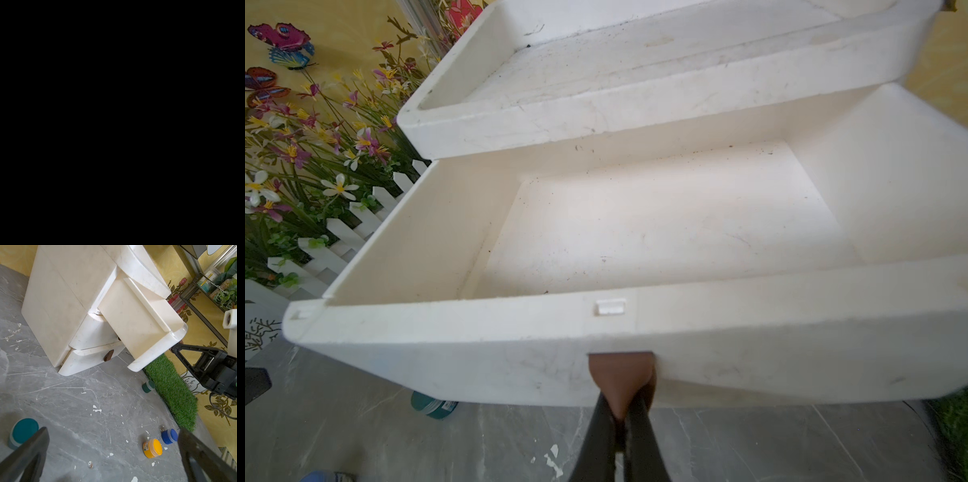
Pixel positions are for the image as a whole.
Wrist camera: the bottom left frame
Is the dark green can at x=148, y=386 less than 20 cm from where the fingers end? Return JSON.
Answer:
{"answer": false}
